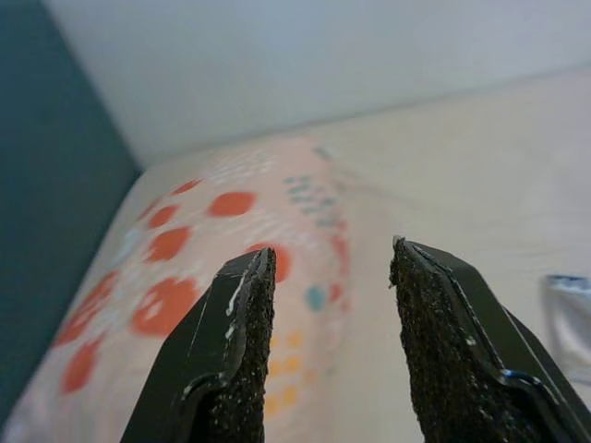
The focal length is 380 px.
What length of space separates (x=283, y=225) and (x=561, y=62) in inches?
36.14

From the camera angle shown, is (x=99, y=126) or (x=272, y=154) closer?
(x=272, y=154)

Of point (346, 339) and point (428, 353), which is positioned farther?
point (346, 339)

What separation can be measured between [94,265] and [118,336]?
445 millimetres

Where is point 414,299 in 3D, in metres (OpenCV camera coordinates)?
(0.029, 0.019, 0.094)

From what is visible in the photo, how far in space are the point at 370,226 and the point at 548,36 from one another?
0.707m

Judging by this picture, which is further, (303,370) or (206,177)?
(206,177)

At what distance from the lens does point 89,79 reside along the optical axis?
2.966 ft

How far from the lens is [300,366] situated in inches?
14.30

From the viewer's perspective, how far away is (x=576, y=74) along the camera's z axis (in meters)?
0.907

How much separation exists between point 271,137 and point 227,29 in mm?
268

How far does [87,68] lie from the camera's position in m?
0.898

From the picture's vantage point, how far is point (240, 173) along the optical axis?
558 mm

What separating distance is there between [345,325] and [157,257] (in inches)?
9.84

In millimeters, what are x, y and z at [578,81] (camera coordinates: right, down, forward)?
(657, -331, 880)

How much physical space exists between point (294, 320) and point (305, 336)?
1.9cm

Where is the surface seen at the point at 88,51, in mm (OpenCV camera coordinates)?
(-493, -402, 876)

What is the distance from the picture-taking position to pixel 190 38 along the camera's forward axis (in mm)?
866

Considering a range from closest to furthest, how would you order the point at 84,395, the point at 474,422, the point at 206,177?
the point at 474,422 → the point at 84,395 → the point at 206,177

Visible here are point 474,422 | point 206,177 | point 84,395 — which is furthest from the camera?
point 206,177

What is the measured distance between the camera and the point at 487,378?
0.060 metres

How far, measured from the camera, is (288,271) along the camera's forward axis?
0.421m

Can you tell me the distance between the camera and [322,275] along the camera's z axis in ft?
1.484
